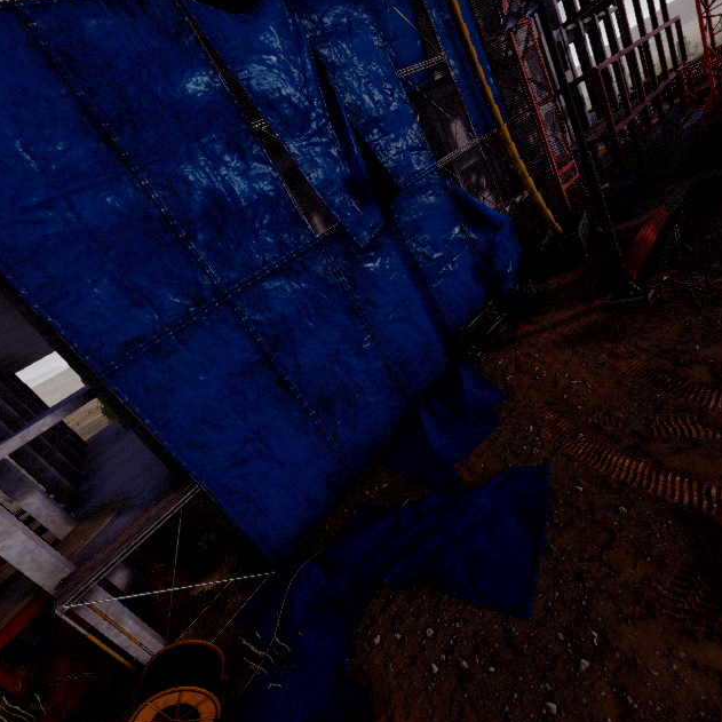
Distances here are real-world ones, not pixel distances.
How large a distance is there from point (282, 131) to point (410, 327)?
858 centimetres

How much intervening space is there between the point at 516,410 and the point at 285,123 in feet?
40.8

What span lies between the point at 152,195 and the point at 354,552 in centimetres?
1163

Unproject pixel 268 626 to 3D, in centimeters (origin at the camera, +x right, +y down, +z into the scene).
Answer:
(-253, 724, 1001)

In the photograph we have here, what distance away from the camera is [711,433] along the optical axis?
27.3 ft

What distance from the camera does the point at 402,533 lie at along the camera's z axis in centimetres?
1042

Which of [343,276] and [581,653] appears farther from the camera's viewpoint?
[343,276]

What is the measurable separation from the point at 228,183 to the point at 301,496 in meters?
10.4

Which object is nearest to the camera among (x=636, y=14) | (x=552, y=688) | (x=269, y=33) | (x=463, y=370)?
(x=552, y=688)

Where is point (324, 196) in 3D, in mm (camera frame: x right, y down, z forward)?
(-1306, -5872, 13033)

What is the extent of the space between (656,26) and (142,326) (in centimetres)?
4648

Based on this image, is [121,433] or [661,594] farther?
[121,433]

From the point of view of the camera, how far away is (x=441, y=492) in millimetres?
10994

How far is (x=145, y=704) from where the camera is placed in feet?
24.8

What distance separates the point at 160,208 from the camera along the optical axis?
10.3 meters

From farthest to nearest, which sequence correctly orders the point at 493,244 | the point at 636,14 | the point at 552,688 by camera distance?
the point at 636,14
the point at 493,244
the point at 552,688

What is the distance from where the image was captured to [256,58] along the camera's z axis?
38.7 ft

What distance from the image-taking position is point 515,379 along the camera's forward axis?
45.6 feet

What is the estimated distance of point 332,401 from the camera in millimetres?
13324

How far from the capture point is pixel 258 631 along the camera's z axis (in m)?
10.1

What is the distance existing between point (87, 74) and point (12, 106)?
78.4 inches

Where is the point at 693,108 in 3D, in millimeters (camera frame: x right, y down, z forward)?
(24220, -18422, 26546)

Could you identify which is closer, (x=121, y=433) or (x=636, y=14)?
(x=121, y=433)
